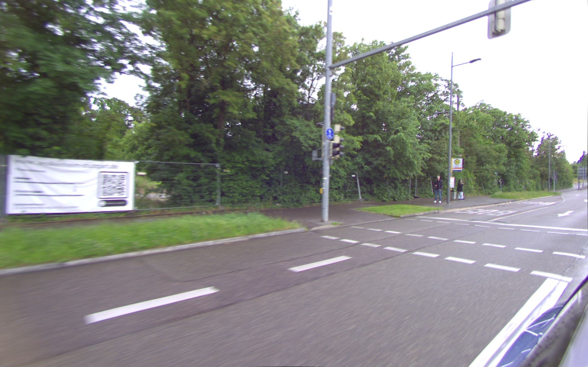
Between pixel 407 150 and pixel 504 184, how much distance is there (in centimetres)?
3129

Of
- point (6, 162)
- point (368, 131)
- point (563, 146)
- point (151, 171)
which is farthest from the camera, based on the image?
point (563, 146)

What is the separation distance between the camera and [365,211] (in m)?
14.9

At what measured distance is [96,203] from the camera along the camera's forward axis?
1055cm

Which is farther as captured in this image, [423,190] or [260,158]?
[423,190]

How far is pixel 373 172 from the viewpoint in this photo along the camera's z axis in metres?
20.4

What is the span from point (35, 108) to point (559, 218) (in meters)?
19.9

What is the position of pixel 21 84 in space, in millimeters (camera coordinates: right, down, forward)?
(-7557, -2583, 8558)

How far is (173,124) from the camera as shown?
43.0 feet

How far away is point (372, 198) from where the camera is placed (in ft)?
70.2

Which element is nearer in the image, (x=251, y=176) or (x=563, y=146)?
(x=251, y=176)

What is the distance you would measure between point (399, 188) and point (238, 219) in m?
17.7

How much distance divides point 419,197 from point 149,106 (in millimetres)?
21084

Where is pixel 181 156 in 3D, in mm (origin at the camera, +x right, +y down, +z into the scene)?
(-4763, -986, 13333)

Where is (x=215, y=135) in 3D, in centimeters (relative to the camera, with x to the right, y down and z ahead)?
(-319, -180, 1291)

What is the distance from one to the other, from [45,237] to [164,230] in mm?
2346

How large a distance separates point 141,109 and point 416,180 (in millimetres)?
22439

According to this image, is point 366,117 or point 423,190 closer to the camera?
point 366,117

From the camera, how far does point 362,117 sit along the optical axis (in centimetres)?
2091

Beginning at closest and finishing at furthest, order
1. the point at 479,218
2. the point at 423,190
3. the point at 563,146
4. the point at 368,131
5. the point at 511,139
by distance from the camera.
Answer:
the point at 479,218 → the point at 368,131 → the point at 423,190 → the point at 511,139 → the point at 563,146

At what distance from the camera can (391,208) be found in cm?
1610

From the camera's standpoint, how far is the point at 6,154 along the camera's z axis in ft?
29.7

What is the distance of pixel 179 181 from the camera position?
1298 cm
